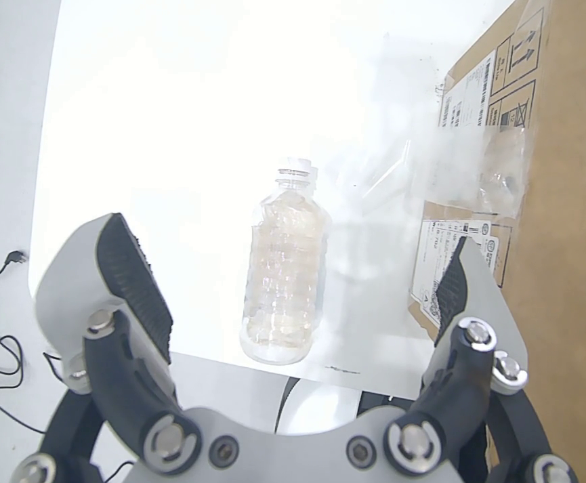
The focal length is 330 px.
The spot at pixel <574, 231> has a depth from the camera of 13 centimeters.
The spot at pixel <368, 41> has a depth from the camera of 30 centimeters.
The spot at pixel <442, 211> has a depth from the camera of 27 centimeters.
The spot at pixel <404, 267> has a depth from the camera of 33 centimeters.
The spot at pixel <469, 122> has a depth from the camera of 24 centimeters.
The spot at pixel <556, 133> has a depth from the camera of 15 centimeters.
